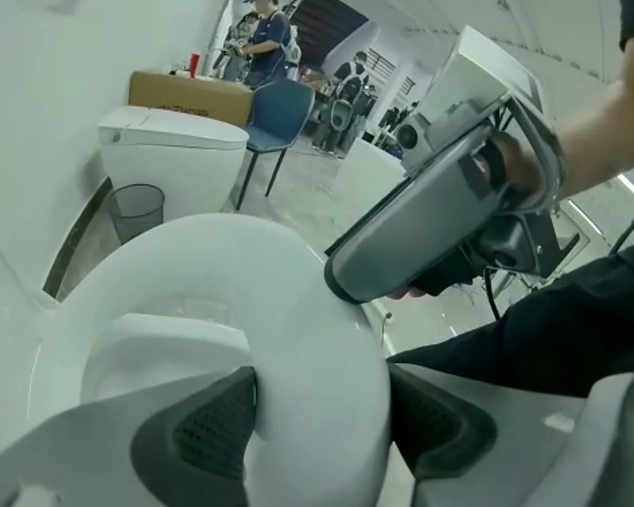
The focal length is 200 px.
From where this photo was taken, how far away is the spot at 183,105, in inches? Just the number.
39.7
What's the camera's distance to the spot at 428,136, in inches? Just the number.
4.5
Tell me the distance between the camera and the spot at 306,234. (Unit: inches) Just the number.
52.9
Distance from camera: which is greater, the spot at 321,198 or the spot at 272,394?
spot at 321,198
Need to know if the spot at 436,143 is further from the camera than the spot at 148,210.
No
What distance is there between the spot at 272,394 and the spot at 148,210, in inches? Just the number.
37.9
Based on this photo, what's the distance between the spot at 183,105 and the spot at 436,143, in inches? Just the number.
60.9
